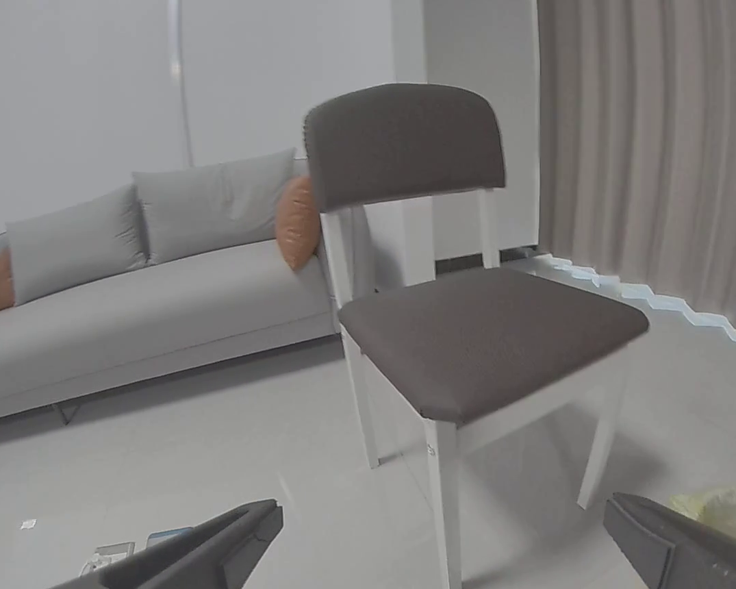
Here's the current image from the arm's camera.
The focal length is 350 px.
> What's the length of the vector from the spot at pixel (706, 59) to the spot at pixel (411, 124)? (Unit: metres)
1.550 m.
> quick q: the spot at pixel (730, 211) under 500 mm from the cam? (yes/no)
No.
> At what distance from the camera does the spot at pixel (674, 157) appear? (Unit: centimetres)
117.7 cm.
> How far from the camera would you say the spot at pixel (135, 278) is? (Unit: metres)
1.255 m.
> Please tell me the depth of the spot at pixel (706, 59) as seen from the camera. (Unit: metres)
0.932 m.
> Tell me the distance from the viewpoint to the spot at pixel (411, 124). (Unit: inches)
23.5 in.
